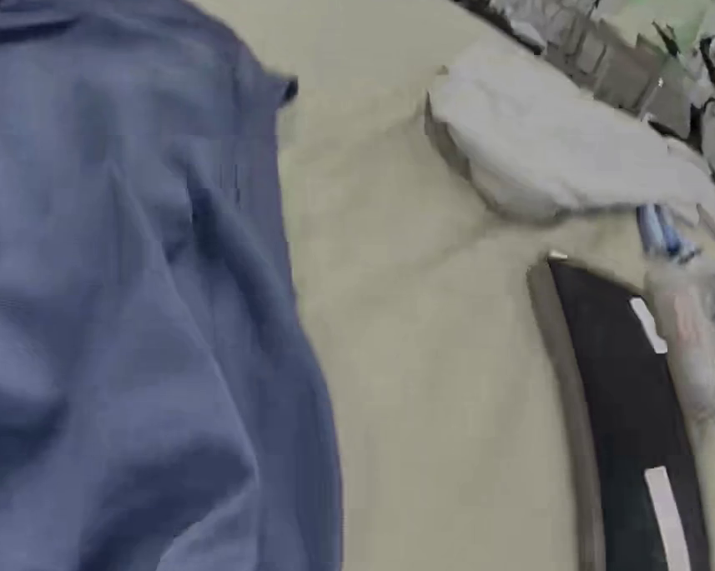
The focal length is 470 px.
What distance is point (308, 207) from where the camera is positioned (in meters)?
0.210

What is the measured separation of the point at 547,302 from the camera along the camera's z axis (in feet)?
0.729

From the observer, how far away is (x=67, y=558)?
12.0cm

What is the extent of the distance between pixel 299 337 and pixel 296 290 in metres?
0.030

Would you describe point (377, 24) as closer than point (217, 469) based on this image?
No

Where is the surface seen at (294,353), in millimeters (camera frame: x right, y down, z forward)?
(-19, 21, 146)

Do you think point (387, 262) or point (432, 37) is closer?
point (387, 262)

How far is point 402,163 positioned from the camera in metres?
0.264

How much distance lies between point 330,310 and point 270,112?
134 mm

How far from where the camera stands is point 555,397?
188mm

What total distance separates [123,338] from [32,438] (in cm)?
5.7

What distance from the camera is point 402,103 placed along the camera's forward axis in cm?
32.9

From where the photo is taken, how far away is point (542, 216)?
0.265 m

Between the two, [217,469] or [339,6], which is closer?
[217,469]

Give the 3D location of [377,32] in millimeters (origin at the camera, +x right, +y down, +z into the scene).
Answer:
(40, -267, 477)

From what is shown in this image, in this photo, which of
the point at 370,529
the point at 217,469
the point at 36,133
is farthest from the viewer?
the point at 36,133

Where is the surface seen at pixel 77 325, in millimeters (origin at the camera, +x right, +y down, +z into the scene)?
(-118, 13, 177)

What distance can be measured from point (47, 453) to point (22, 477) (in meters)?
0.014

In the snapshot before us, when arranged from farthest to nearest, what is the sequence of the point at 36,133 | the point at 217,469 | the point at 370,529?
1. the point at 36,133
2. the point at 217,469
3. the point at 370,529

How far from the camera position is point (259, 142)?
23.0 centimetres

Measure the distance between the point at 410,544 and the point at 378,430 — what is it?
37 millimetres

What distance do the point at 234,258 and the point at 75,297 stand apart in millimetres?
84

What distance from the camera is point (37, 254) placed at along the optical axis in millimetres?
176
